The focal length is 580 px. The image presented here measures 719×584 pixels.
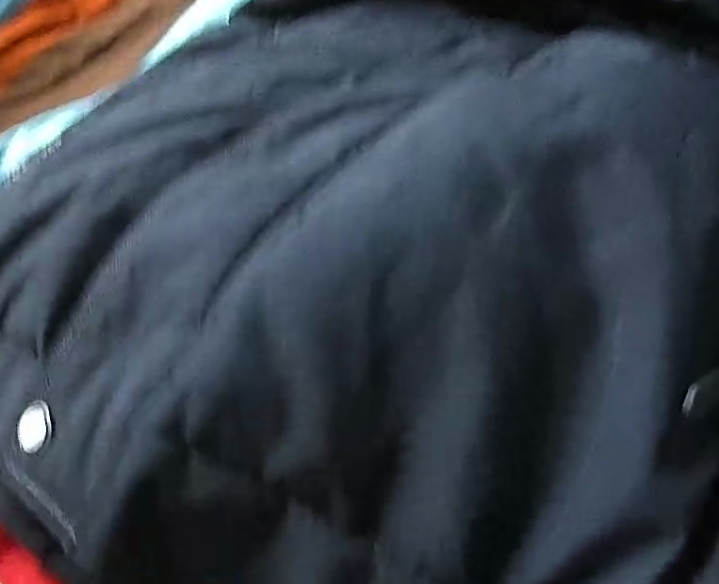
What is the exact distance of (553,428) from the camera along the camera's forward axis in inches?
5.38

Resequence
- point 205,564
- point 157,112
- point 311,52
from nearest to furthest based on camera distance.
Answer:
1. point 205,564
2. point 157,112
3. point 311,52

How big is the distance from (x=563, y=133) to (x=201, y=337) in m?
0.127

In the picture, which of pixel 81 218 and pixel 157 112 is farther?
pixel 157 112

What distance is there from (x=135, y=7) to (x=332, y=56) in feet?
1.554

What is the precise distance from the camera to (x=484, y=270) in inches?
6.07

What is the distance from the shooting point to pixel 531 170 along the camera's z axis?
0.167m

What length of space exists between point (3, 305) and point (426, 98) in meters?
0.187

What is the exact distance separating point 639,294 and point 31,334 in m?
0.193

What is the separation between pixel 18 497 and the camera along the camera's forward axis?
14.8 centimetres

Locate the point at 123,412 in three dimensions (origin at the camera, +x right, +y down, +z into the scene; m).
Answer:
(-0.066, 0.029, 0.148)

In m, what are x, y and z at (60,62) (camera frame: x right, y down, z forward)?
(-0.327, -0.261, 0.531)

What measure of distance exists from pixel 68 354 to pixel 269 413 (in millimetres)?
76

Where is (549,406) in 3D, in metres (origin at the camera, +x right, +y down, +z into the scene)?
(0.048, 0.028, 0.139)

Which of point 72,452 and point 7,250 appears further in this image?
point 7,250

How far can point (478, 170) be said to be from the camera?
0.571 feet

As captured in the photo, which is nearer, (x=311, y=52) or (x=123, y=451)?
(x=123, y=451)

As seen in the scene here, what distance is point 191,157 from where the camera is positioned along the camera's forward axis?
22.5 cm

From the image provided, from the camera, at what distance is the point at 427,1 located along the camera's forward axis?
14.08 inches

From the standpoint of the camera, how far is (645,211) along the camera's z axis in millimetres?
158

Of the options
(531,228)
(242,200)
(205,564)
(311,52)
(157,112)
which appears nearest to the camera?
(205,564)

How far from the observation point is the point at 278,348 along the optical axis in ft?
0.488

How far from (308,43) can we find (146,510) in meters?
0.279
